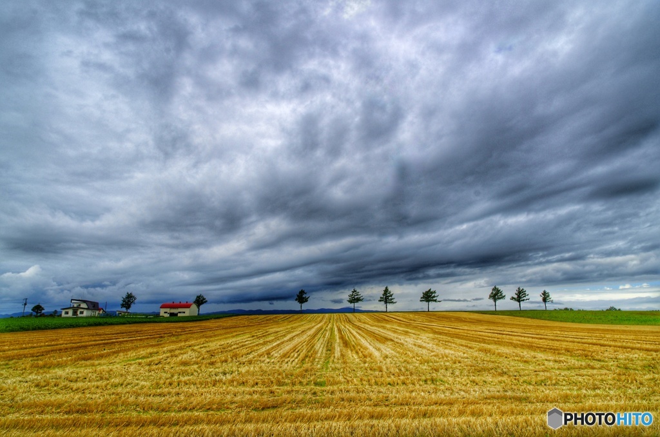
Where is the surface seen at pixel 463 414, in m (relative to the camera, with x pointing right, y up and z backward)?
(3.88, -5.73, -8.73)

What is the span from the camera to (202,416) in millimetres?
8844

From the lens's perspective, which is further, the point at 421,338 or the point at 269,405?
the point at 421,338

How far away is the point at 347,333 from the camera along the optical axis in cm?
3559

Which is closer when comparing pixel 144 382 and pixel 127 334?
pixel 144 382

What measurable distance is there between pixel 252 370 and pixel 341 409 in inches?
295

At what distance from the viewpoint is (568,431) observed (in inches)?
299

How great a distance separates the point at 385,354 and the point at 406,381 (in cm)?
736

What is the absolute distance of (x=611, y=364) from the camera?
15805 millimetres

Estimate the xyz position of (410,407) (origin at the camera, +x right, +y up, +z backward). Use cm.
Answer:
(254, -597, -948)

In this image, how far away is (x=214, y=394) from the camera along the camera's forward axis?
1100 centimetres

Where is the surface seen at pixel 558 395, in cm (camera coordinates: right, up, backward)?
(802, -621, -1050)

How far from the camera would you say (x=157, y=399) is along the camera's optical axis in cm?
1056

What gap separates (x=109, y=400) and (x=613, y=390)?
1836cm

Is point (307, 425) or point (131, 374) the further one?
point (131, 374)

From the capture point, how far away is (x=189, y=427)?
316 inches

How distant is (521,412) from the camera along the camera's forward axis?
29.2 feet

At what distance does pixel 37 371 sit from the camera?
15094 mm

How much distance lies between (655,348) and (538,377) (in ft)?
49.9

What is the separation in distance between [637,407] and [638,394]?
91.3 inches

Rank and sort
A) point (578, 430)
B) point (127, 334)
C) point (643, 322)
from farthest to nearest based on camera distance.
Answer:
point (643, 322)
point (127, 334)
point (578, 430)

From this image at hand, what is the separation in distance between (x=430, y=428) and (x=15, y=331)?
54535mm

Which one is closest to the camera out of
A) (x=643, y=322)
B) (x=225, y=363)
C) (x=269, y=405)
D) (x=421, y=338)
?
(x=269, y=405)
